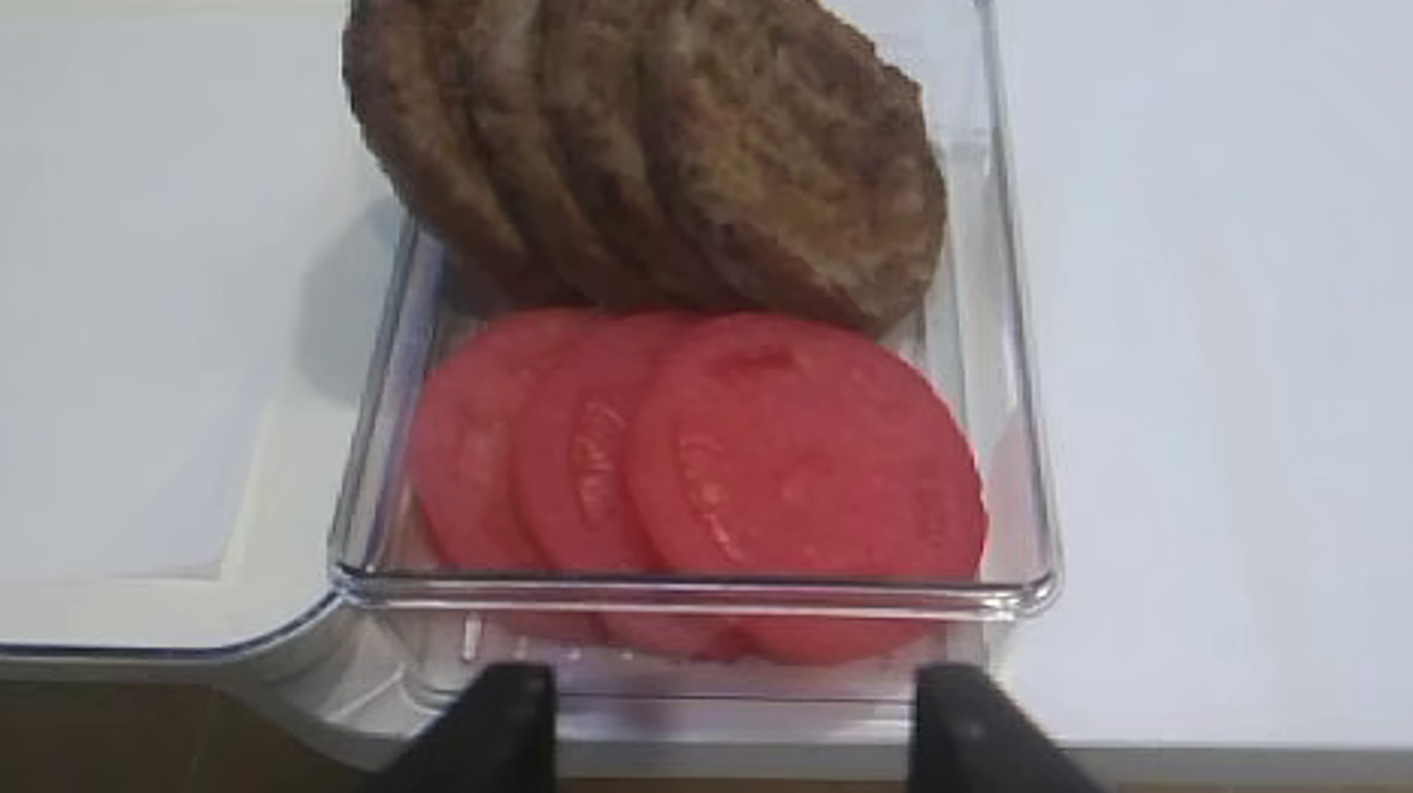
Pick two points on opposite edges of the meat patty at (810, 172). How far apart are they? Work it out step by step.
Actual size ≈ 8.6 cm
Edges: (664, 26), (925, 287)
Size in pixels = sqrt((925 - 664)^2 + (287 - 26)^2) = 369 px
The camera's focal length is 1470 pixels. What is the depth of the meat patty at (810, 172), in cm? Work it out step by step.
Depth = focal length * actual size / size in pixels = 1470 * 8.6 / 369 = 34.3 cm
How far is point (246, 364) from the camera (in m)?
0.360
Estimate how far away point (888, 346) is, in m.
0.359
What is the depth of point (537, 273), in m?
0.333
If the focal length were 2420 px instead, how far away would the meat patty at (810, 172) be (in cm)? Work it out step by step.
Depth = focal length * actual size / size in pixels = 2420 * 8.6 / 369 = 56.4 cm
